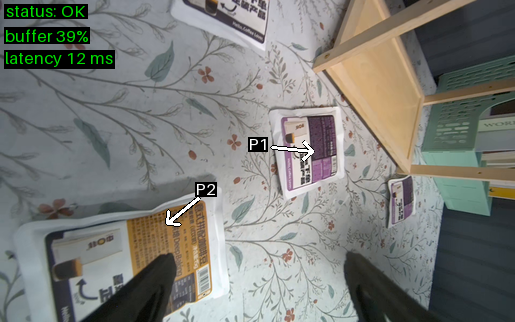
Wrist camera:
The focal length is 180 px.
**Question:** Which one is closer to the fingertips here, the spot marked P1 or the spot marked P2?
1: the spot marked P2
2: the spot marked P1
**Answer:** 1: the spot marked P2

